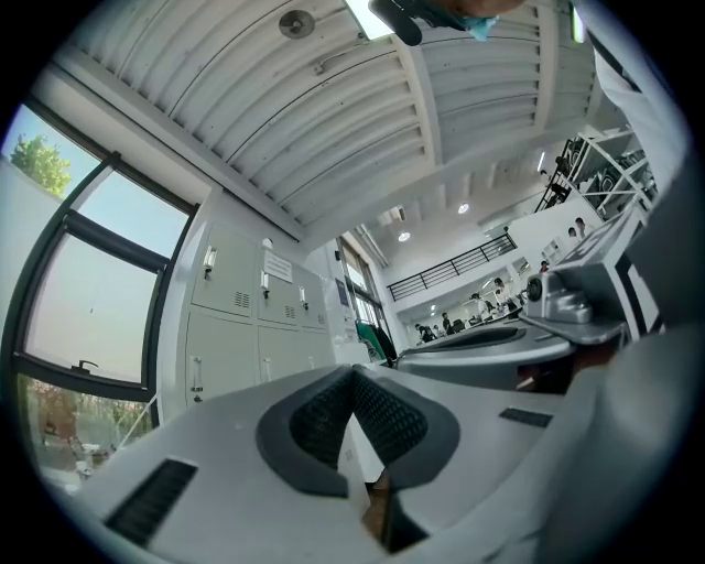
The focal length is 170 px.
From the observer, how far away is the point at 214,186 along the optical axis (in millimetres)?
1103

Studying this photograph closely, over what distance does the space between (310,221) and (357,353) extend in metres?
1.71

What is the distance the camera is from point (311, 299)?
3.641 feet

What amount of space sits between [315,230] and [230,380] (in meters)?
1.89

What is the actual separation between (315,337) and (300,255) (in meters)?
1.34

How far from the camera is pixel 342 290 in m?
2.75

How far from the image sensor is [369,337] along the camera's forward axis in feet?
8.41

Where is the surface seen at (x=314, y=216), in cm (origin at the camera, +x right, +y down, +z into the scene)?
(-47.5, -79.8, 205.3)

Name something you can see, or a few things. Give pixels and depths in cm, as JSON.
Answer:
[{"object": "lockers", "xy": [236, 320], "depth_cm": 57.3}]

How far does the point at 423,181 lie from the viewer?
5.293 ft

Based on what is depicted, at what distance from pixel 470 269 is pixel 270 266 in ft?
24.19

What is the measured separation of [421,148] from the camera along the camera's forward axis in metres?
1.48

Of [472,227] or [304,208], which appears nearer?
[304,208]

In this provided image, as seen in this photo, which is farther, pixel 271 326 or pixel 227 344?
pixel 271 326

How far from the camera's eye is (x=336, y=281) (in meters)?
2.74

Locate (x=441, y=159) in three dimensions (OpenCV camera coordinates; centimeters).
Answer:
(97.2, -128.7, 144.2)

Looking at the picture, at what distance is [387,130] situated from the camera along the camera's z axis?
1.29 metres

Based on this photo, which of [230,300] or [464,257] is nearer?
[230,300]
